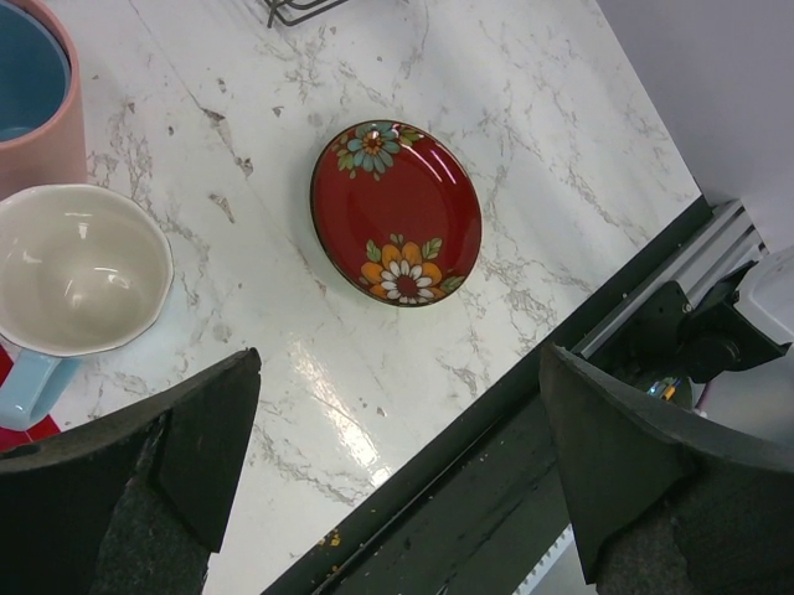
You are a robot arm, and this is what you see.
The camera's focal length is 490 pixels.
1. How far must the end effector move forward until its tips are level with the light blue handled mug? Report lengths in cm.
13.0 centimetres
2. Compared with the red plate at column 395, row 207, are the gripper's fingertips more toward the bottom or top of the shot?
bottom
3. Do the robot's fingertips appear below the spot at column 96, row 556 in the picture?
nope
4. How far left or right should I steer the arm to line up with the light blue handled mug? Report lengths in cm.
19.7 centimetres left
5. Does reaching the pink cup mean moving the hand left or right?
left
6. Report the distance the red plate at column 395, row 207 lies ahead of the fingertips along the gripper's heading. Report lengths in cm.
24.2 centimetres
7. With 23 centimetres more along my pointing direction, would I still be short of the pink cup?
nope
